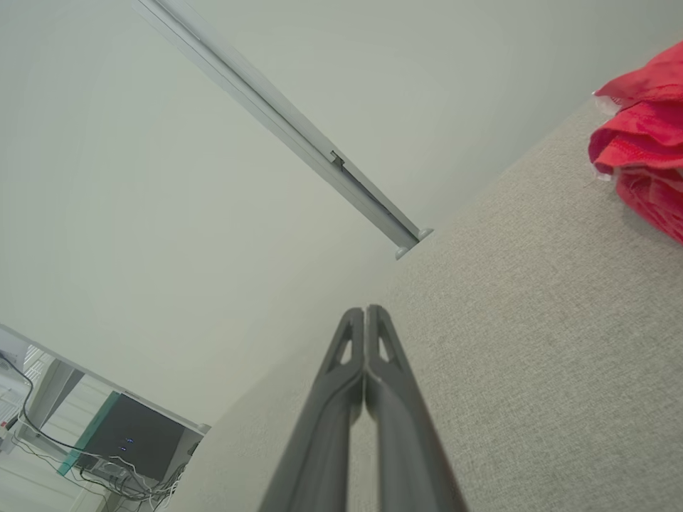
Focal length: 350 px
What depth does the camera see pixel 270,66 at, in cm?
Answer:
68.3 cm or so.
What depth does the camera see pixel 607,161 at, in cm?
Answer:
19.9 cm or so.
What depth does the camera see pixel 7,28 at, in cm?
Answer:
67.3 cm or so.
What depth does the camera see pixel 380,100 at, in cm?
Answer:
69.5 cm or so.
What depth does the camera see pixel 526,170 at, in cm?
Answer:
38.7 cm or so.
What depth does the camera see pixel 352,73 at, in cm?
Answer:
67.7 cm or so.
